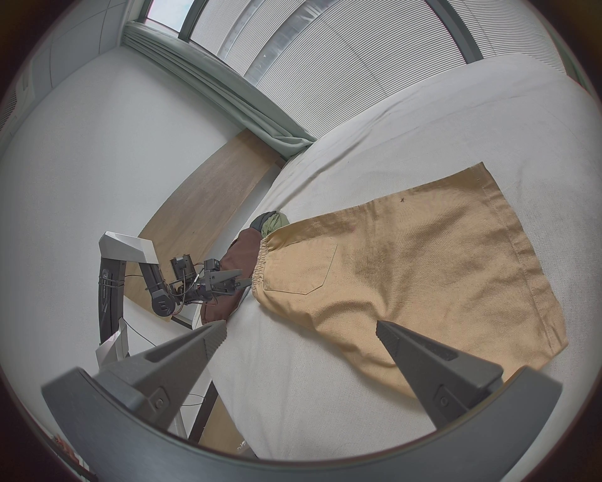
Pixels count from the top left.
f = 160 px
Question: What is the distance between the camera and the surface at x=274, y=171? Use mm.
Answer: 1321 mm

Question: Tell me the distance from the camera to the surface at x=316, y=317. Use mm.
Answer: 196 mm

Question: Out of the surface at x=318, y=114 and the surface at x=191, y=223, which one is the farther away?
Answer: the surface at x=318, y=114

